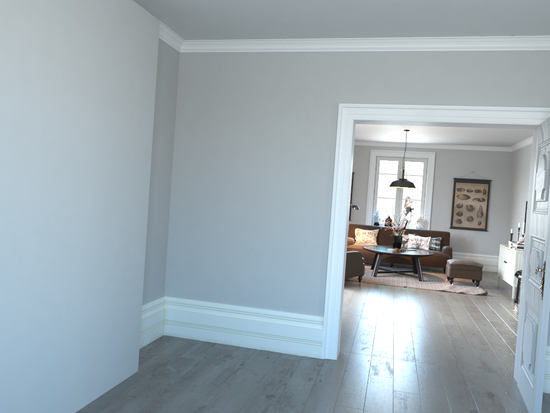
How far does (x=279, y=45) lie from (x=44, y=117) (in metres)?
2.34

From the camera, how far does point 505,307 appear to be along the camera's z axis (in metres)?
6.75

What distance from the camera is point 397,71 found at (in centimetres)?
399

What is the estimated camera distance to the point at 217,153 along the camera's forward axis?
4.38 meters

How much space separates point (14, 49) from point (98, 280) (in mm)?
1435

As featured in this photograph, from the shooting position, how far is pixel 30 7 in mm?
2302

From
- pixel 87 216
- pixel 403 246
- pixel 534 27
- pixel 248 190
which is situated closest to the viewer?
pixel 87 216

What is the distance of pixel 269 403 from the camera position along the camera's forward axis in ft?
10.4

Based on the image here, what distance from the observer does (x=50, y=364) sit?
262 centimetres

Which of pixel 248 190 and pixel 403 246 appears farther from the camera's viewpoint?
pixel 403 246

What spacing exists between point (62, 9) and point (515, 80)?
3.28 meters

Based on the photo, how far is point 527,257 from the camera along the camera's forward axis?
149 inches

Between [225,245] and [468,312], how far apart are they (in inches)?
147

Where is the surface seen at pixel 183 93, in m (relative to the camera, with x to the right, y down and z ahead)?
(-0.85, -1.03, 4.46)

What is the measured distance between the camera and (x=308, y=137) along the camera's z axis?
4177mm

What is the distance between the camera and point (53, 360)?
2.65 meters

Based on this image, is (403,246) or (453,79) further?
(403,246)

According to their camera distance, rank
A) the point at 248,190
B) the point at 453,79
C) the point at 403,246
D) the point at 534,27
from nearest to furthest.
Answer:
the point at 534,27 → the point at 453,79 → the point at 248,190 → the point at 403,246

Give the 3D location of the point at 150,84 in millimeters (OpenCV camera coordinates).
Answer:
(-902, -857, 3442)

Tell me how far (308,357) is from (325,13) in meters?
2.80

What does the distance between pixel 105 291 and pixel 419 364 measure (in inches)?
106

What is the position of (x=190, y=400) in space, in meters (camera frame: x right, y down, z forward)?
(-0.56, 1.30, 3.14)

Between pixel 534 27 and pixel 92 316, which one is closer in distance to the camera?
pixel 92 316
